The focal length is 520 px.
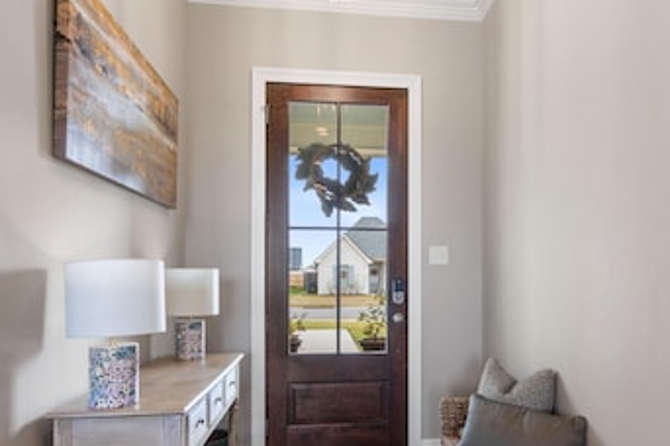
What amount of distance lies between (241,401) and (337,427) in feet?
1.94

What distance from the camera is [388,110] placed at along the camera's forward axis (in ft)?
10.7

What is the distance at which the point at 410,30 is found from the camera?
10.9 feet

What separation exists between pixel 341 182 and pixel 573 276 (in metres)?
1.54

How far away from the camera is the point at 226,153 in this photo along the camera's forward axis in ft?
10.5

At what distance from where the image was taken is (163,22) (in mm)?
2779

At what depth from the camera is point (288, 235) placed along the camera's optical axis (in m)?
3.15

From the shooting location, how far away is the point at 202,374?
2.00m

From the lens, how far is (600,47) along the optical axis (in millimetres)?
1875

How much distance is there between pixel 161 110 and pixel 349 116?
3.69ft

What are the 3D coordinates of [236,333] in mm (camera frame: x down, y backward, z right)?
(669, -3083, -574)

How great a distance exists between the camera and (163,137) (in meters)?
2.61

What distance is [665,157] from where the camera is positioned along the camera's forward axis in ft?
4.85

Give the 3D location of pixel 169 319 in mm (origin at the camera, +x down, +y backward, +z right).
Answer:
(501, -2655, -821)

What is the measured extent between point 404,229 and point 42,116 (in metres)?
2.07

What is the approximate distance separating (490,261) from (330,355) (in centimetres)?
112

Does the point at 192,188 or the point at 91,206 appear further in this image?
the point at 192,188

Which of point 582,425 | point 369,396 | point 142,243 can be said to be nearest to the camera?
point 582,425

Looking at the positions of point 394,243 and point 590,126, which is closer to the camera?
point 590,126

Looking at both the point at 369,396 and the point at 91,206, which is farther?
the point at 369,396

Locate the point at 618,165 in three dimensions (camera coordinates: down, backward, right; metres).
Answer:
(-0.19, -1.72, 0.97)

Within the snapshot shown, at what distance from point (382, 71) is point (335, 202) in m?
0.86

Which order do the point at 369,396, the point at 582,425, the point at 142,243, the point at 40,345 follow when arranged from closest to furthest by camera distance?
the point at 40,345
the point at 582,425
the point at 142,243
the point at 369,396
